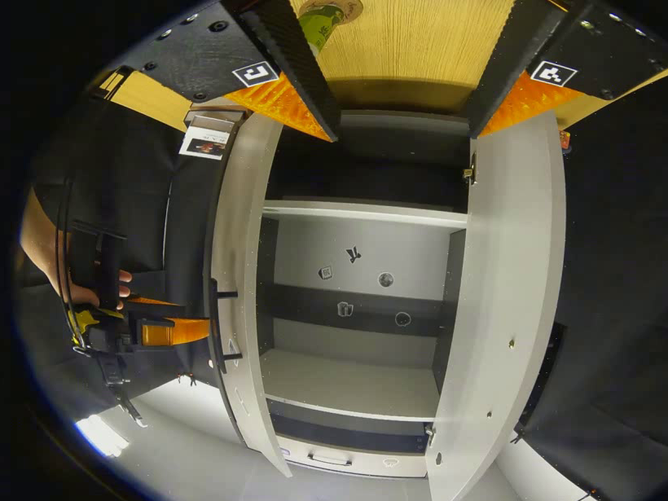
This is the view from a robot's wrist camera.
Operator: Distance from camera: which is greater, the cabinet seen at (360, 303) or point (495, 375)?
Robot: the cabinet seen at (360, 303)
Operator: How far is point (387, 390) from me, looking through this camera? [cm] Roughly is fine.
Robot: 54 cm
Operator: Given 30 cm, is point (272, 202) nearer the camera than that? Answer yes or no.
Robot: no
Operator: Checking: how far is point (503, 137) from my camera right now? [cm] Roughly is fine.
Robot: 22 cm
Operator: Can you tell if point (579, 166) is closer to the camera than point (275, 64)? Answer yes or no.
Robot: no
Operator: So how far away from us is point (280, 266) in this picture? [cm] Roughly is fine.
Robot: 79 cm
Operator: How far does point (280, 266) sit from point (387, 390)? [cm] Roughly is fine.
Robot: 49 cm
